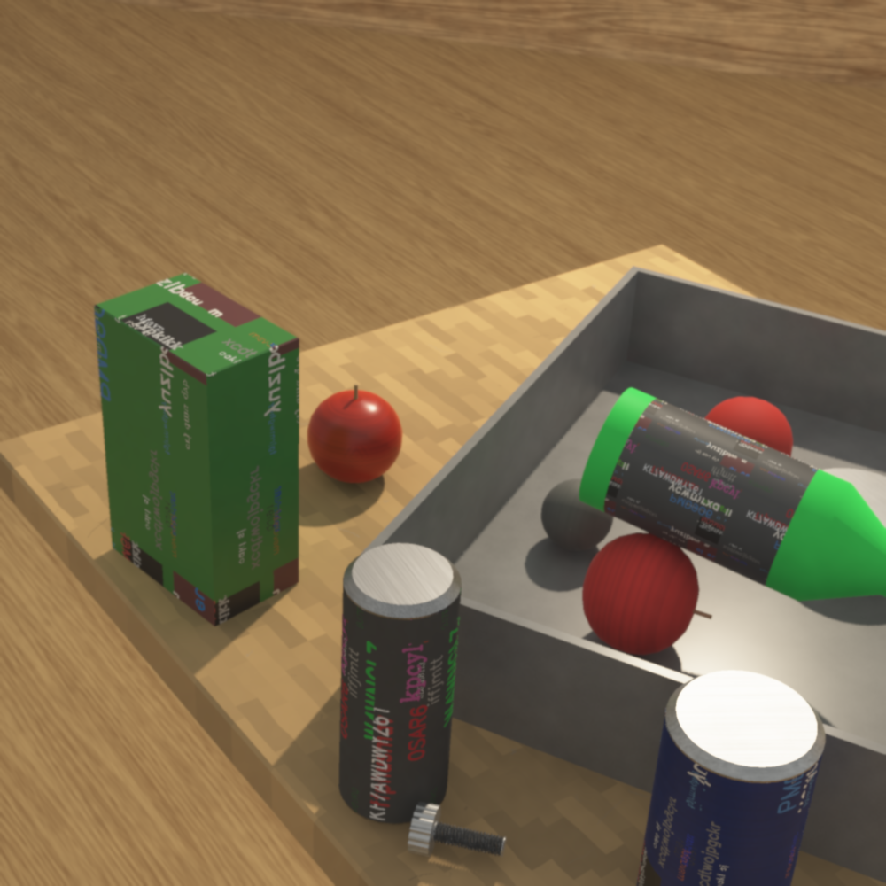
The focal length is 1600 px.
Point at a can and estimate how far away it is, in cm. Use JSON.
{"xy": [397, 680], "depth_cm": 71.4}
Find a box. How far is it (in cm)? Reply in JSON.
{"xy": [201, 444], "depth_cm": 82.5}
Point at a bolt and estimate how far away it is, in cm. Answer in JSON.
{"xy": [442, 833], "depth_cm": 74.5}
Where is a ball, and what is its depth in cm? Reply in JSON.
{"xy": [573, 518], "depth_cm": 93.0}
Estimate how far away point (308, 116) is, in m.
3.48
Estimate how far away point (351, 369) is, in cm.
112.9
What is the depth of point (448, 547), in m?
0.93
